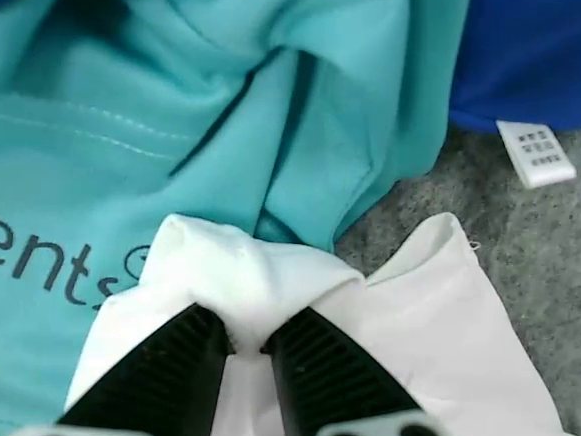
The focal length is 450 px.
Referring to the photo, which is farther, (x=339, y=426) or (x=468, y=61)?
(x=468, y=61)

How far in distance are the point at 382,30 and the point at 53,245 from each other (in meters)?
0.098

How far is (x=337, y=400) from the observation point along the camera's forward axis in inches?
3.39

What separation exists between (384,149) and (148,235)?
2.46 inches

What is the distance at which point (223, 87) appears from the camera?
0.091 m

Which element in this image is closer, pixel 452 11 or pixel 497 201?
pixel 452 11

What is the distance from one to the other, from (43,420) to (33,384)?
0.039 feet

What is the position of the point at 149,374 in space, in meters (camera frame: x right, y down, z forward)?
(-0.029, 0.032, 0.091)

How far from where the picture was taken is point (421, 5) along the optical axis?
80mm

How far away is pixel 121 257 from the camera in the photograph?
0.389ft

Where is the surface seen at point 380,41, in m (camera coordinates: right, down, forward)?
(0.014, -0.028, 0.075)

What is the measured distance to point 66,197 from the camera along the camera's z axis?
0.381ft

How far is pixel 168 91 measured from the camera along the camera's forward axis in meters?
0.090

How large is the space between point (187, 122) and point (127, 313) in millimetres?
53

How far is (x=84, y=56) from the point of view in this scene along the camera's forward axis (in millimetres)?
84

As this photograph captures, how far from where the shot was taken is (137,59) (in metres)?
0.088

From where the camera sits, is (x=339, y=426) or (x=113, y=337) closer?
(x=339, y=426)
